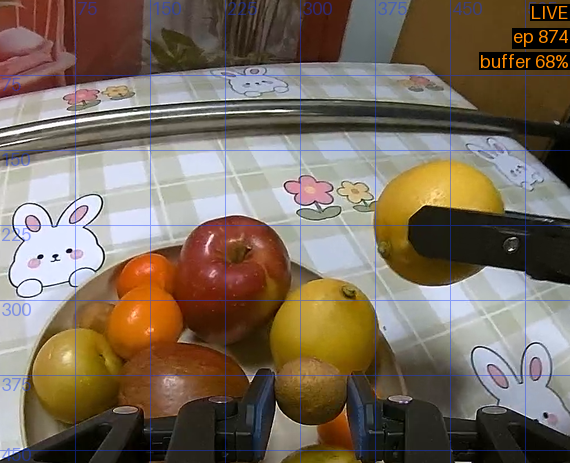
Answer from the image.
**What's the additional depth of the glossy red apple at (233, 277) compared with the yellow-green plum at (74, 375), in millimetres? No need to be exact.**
35

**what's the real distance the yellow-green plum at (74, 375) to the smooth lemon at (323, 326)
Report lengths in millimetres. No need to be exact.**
101

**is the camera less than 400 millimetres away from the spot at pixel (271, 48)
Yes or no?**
No

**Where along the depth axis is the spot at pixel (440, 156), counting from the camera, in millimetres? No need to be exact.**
404

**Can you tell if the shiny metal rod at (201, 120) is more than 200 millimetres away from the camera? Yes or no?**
Yes

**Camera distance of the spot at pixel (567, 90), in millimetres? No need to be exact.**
531

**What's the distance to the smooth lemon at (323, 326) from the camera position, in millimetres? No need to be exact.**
170

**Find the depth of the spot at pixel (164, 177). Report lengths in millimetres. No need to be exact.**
317

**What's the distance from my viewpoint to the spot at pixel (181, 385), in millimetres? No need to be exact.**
137

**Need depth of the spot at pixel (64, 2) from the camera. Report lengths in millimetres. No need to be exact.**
506

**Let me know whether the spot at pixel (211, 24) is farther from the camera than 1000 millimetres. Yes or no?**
No

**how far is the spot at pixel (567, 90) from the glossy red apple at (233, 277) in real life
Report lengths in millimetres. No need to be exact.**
620

